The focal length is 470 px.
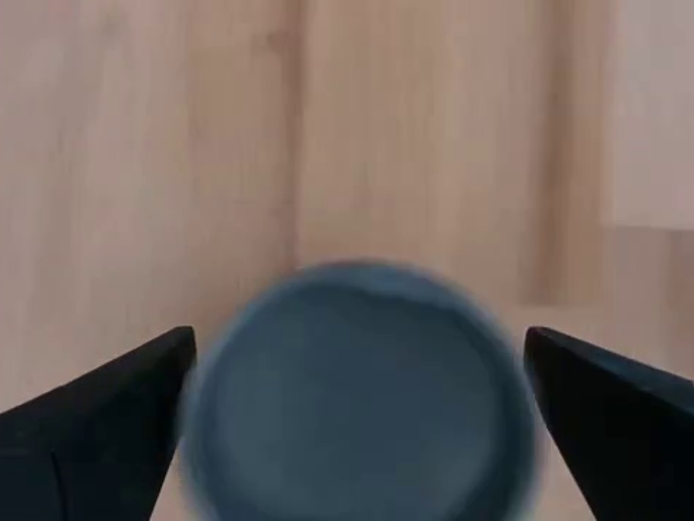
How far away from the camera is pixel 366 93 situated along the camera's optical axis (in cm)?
14.6

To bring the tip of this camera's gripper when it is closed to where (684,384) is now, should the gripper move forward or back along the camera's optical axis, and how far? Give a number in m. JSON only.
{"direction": "back", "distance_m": 0.031}

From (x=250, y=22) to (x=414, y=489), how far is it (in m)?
0.138

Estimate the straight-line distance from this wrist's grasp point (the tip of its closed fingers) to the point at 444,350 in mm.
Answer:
17

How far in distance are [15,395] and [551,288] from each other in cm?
16.8

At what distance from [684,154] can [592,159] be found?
1.16 inches

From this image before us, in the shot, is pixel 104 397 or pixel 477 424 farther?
pixel 477 424

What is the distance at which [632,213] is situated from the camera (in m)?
0.150

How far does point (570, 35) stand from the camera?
15.1 centimetres

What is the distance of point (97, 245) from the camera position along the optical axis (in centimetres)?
14.0

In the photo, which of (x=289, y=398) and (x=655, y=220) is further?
(x=655, y=220)

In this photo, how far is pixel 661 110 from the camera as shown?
5.96 inches

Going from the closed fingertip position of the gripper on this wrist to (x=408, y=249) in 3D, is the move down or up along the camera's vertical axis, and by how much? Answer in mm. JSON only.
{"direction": "up", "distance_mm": 23}

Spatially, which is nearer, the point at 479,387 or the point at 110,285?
the point at 479,387

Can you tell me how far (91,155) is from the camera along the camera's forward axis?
5.54 inches

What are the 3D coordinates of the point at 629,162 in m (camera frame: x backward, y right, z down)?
(-0.150, 0.088, -0.030)

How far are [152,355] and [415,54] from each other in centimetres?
11.8

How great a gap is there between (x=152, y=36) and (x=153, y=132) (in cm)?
3.0

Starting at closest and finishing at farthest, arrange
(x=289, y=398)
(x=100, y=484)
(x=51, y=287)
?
(x=100, y=484)
(x=289, y=398)
(x=51, y=287)

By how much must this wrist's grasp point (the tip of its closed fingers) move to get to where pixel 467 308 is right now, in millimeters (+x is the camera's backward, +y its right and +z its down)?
(-37, 32, -4)

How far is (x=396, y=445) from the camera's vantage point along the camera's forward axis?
100mm

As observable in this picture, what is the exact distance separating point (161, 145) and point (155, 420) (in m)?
0.090

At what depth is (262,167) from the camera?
0.471ft

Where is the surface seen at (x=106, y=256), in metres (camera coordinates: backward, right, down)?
(-0.140, -0.074, -0.001)

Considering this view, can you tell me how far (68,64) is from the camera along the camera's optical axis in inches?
5.56

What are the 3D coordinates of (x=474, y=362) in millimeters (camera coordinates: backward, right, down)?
(-104, 28, 22)

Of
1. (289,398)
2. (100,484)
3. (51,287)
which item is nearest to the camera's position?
(100,484)
